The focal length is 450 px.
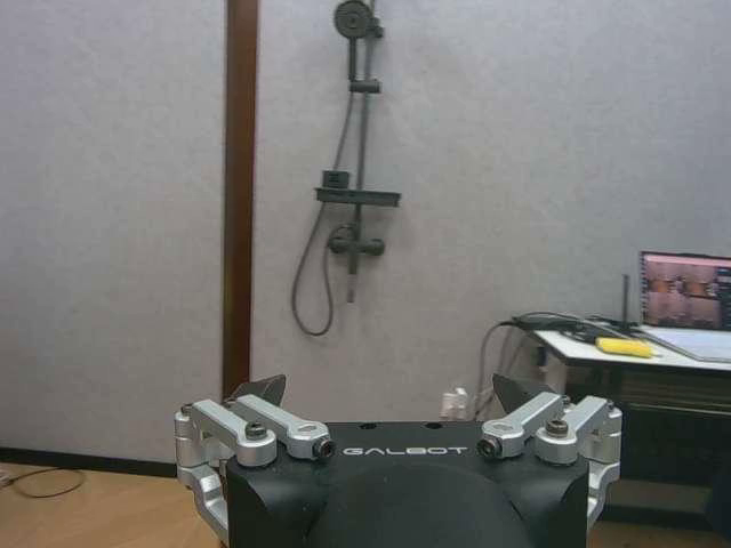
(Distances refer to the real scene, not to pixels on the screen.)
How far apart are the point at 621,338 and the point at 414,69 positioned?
3.516 feet

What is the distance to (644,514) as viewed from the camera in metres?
1.626

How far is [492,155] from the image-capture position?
1542 millimetres

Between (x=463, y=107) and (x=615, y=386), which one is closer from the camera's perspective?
(x=615, y=386)

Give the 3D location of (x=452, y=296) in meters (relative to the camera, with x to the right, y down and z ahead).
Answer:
(0.301, 0.056, 1.604)

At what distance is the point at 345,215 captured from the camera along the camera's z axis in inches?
62.35

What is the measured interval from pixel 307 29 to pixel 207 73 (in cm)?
38.4

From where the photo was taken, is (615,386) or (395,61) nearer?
(615,386)

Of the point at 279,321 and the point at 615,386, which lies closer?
the point at 615,386

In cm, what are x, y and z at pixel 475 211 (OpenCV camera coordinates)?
(37.4, -23.9, 156.7)

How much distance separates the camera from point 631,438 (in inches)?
55.53

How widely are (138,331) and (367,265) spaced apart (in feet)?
2.954

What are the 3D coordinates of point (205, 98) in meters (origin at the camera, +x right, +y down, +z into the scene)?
(-0.575, -0.642, 1.578)

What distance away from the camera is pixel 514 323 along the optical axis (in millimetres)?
1374

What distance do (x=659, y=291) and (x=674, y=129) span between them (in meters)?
0.580

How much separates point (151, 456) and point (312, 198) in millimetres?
1185

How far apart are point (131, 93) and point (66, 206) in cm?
48.4

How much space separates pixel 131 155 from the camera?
1.617 m

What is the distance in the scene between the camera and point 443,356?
64.16 inches

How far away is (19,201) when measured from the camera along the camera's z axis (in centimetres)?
166.4

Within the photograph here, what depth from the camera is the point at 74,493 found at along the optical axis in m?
1.614
